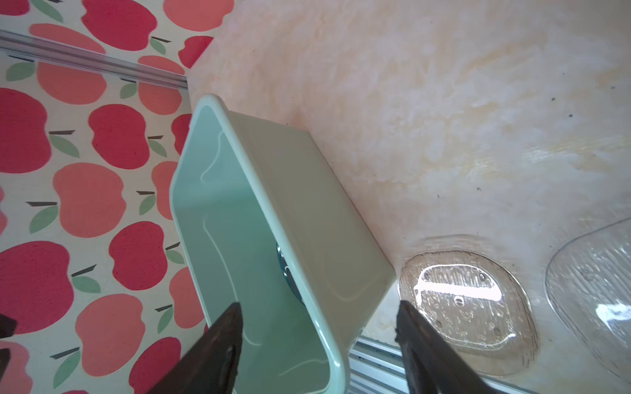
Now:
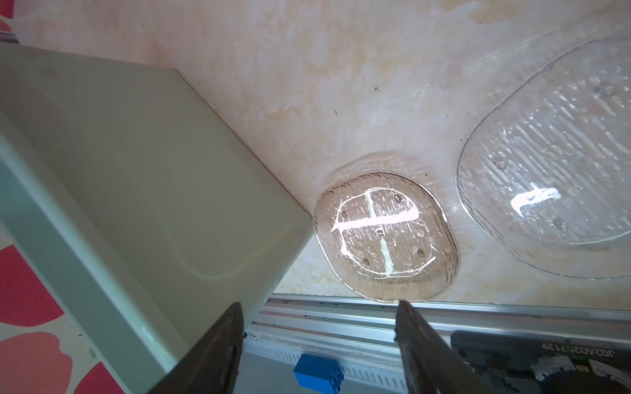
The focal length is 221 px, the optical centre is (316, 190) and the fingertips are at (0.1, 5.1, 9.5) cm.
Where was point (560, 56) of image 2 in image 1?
out of view
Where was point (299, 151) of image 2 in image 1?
[397, 215]
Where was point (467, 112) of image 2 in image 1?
[558, 226]
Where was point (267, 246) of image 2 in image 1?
[369, 286]
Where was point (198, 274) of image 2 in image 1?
[336, 294]
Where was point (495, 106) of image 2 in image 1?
[587, 231]
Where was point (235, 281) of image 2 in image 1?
[348, 306]
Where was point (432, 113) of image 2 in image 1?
[526, 219]
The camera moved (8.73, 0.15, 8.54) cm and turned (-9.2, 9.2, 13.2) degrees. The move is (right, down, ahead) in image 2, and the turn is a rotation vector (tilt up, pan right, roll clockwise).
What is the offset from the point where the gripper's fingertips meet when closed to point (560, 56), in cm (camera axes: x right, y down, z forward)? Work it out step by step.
In image 1: out of view, so can't triangulate
Depth by eye ≈ 14.7 cm
Right of the camera ≈ 16.3 cm
Down from the camera ≈ -8.3 cm
Offset = (right, down, depth) - fingertips = (16.3, -8.3, 14.7) - (0.1, 5.1, 9.5) = (16.2, -13.4, 5.2) cm
Between the fingers? no
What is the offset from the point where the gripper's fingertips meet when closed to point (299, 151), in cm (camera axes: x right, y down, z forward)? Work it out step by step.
In image 1: (397, 215)
Lens distortion: small
Without the rotation = (397, 215) rotated by (9.2, -9.2, -13.2) degrees = (358, 165)
Parallax in x = 358 - 299 = 59 px
Pixels from centre = 358 - 316 = 42 px
Depth = (focal length × move right - pixels from centre × move ahead) / parallax = (221 × 8.73 - 42 × 8.54) / 59 = (1929.33 - 358.68) / 59 = 1570.65 / 59 = 26.6 cm
Right of the camera ≈ -2.0 cm
Down from the camera ≈ -4.4 cm
Offset = (right, down, depth) - fingertips = (-2.0, -4.4, 26.6) - (0.1, 5.1, 9.5) = (-2.1, -9.5, 17.1) cm
Between the fingers? no
